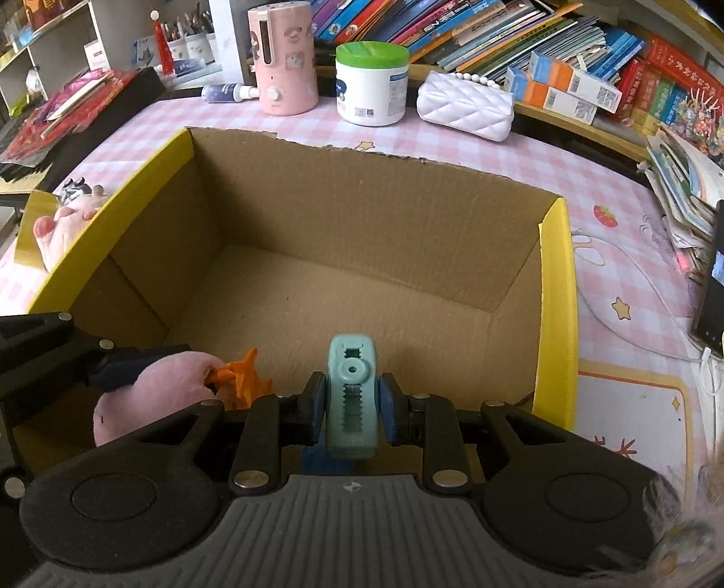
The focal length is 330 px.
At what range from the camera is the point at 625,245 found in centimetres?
28.5

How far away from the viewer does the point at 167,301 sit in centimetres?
22.5

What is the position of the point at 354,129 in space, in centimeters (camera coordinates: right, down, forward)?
(0.7, -21.5, 38.7)

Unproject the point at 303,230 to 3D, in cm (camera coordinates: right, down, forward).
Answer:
(-3.2, -5.0, 23.7)

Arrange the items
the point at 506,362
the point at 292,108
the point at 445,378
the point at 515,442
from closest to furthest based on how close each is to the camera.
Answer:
the point at 515,442 → the point at 506,362 → the point at 445,378 → the point at 292,108

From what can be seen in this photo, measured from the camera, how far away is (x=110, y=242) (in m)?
0.156

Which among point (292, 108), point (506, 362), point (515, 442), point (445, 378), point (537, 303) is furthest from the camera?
point (292, 108)

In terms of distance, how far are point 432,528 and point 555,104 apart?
541mm

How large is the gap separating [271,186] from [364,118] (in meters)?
0.235

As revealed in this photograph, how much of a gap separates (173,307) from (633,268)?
442 mm

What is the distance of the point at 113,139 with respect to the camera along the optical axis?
434 millimetres

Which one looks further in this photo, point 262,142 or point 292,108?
point 292,108

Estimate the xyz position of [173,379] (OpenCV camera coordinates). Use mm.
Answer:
(-68, 31, 116)

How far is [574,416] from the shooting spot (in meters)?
0.087

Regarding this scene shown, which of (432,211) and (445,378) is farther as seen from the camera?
(445,378)

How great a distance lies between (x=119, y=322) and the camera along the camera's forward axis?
0.588 ft

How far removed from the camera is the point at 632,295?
0.249 m

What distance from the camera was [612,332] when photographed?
0.229 metres

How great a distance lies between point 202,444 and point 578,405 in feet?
0.804

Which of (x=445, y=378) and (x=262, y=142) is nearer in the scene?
(x=262, y=142)

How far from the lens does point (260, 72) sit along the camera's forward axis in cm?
36.4

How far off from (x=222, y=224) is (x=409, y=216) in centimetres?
15.5

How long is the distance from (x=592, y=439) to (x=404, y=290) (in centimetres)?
18.6
